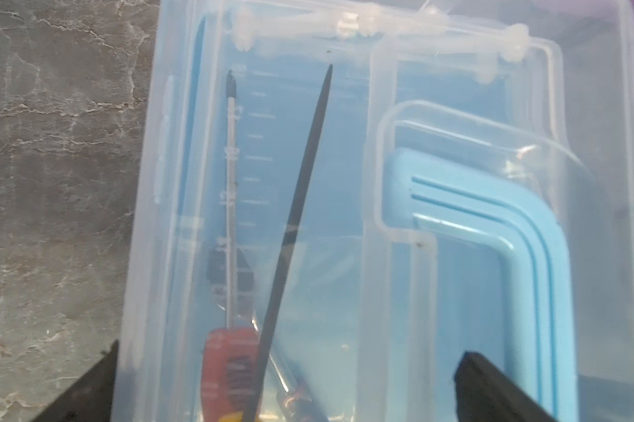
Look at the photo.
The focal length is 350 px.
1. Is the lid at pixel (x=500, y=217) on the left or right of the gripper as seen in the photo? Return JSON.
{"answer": "right"}
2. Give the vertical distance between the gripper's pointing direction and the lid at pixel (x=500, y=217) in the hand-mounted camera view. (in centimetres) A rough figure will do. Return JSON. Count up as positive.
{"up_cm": 4}
